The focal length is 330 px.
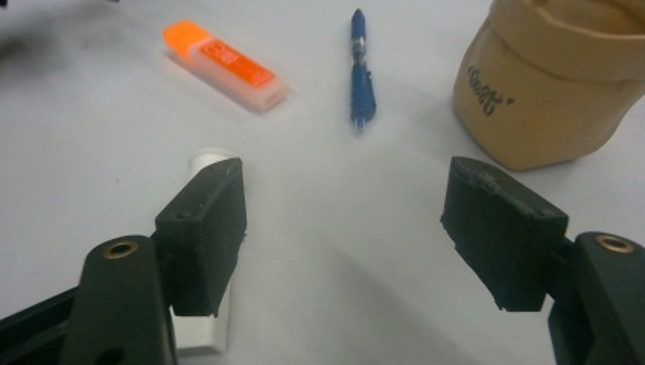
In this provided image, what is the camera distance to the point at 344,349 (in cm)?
12.7

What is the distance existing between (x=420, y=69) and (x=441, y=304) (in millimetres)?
169

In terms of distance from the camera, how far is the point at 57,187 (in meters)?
0.18

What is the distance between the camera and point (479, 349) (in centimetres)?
12.5

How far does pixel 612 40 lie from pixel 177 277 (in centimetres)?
15.8

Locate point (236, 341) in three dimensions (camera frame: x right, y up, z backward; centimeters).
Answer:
(-3.4, -6.3, -13.0)

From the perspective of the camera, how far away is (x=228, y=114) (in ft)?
0.70

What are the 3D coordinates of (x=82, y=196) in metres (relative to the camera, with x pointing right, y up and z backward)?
(-0.130, -0.008, -0.179)

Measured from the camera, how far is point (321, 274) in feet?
0.48

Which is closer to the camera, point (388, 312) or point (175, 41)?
point (388, 312)

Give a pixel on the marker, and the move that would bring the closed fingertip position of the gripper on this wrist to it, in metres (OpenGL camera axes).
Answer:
(228,64), offset (-0.071, 0.086, -0.109)

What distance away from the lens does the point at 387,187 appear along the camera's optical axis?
17.4cm

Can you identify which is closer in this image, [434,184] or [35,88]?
[434,184]

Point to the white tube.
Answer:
(209, 160)

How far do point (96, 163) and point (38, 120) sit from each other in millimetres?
68

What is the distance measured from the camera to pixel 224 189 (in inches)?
3.26

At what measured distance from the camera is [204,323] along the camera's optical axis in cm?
12.0

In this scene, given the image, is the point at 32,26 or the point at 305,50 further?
the point at 32,26

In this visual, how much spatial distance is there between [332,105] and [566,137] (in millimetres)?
128
